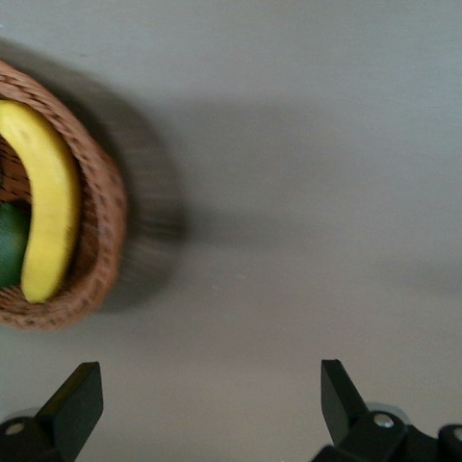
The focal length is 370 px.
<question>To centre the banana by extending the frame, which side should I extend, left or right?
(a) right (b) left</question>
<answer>b</answer>
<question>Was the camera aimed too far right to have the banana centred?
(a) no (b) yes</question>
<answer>b</answer>
